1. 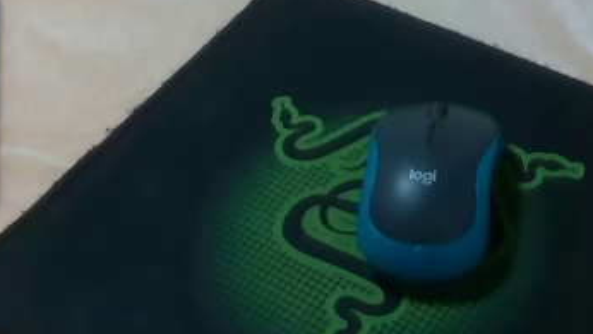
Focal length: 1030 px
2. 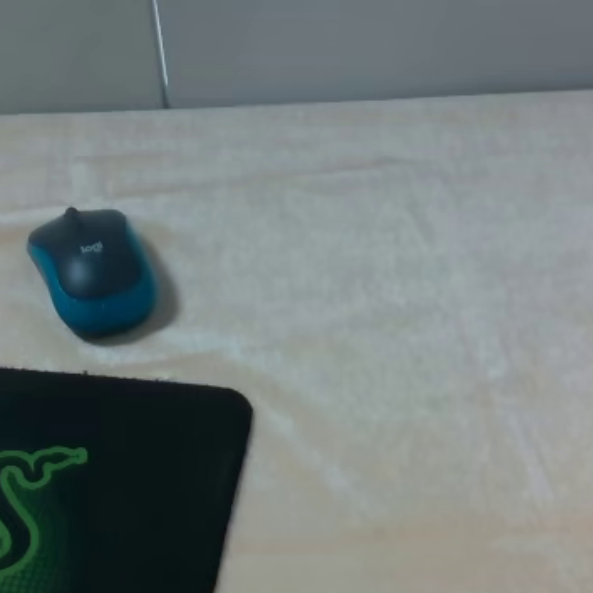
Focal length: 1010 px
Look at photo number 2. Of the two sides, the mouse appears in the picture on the left.
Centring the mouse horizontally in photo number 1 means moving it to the left.
